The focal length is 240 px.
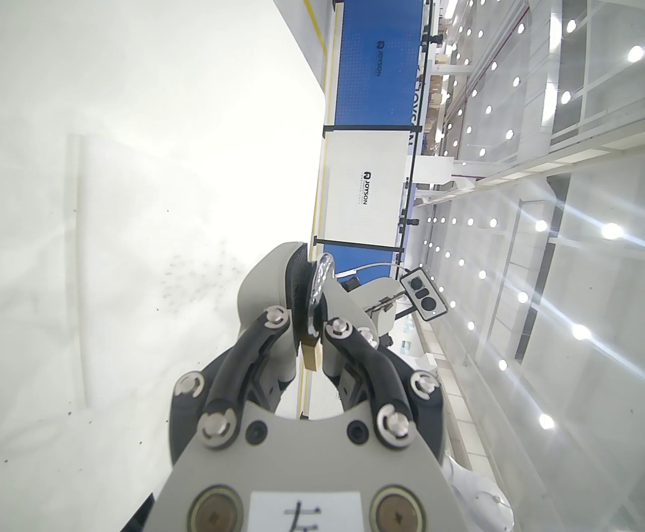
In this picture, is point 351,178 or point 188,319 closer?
point 188,319

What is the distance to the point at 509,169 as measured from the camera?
16.254 feet

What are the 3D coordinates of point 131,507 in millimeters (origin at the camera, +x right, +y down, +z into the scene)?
(-192, 253, 225)

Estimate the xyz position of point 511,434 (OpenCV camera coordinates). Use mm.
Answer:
(4290, 3629, 4843)

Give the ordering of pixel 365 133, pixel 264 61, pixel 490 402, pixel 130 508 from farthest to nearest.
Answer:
1. pixel 490 402
2. pixel 365 133
3. pixel 264 61
4. pixel 130 508

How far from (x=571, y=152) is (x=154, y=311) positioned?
18.888 feet

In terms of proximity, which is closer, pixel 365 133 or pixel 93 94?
pixel 93 94

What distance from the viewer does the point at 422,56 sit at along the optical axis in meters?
2.959

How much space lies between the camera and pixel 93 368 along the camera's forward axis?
173mm

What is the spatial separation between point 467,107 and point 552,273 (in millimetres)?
4578

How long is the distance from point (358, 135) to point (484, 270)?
5.041 m

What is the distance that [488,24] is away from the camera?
461.5 centimetres

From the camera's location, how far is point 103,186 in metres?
0.159

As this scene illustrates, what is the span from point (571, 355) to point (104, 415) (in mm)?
6271

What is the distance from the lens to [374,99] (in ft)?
10.573

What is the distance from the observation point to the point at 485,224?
241.41 inches

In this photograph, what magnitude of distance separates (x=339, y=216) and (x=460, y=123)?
5439mm

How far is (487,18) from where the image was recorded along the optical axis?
461.1 cm

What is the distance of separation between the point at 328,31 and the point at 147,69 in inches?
155.08

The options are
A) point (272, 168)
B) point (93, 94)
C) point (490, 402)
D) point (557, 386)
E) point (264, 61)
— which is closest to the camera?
point (93, 94)

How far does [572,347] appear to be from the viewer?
3.956 metres

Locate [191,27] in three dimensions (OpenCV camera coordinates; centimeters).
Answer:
(-11.1, -21.7, 20.1)

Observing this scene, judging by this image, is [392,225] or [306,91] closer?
[306,91]
